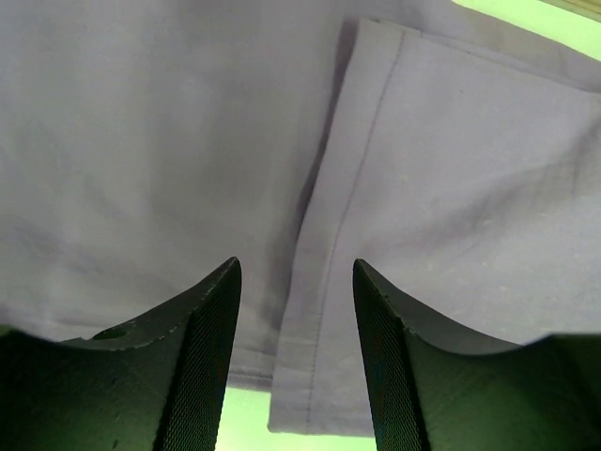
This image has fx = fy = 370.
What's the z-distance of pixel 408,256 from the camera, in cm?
18.1 centimetres
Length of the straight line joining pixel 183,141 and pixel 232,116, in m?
0.024 metres
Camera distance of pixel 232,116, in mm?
159 millimetres
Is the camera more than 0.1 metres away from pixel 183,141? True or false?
True
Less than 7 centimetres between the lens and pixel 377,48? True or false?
False
